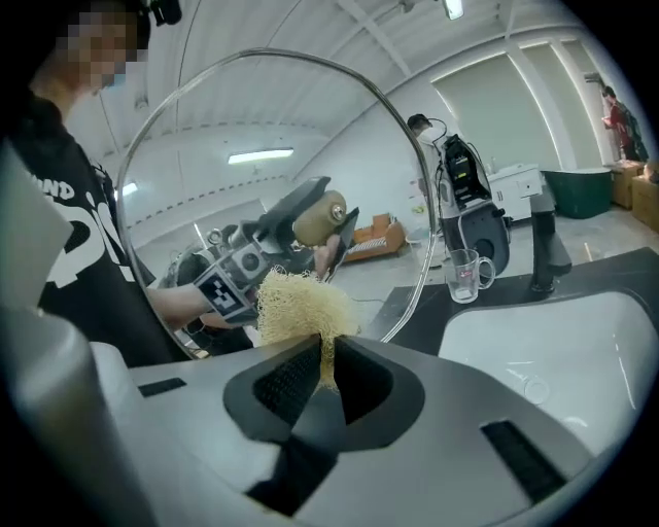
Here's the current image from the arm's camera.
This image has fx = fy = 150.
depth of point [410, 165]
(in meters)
Approx. 2.232 meters
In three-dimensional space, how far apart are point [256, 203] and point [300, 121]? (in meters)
Approx. 2.314 meters
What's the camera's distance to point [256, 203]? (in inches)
Approx. 147.5 inches
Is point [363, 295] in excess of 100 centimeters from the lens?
Yes
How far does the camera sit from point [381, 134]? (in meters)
Approx. 2.252 meters
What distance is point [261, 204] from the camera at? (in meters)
Approx. 3.822 meters
